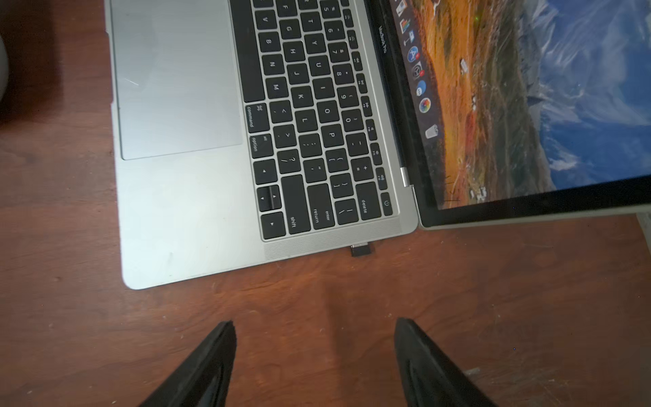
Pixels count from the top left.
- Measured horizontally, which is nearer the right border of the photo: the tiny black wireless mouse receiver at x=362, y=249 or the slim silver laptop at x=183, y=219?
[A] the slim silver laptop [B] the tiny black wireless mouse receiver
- B
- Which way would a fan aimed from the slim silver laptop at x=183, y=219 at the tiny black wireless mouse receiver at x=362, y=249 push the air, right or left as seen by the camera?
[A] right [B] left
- A
